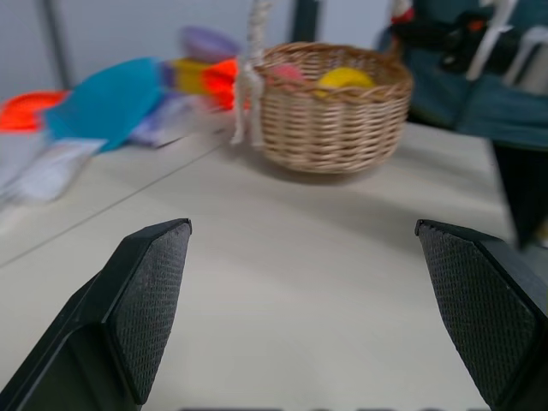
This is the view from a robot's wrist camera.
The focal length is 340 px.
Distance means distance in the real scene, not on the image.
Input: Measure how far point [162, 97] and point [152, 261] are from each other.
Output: 459 mm.
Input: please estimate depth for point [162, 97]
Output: 479 mm.
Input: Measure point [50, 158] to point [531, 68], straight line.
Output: 519 mm.
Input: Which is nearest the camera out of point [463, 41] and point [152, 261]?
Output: Point [152, 261].
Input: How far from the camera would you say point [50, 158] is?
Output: 366 mm.
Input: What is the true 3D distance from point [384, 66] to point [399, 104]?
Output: 102 mm.
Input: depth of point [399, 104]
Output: 364 mm.
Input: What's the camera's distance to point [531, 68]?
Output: 343 mm.
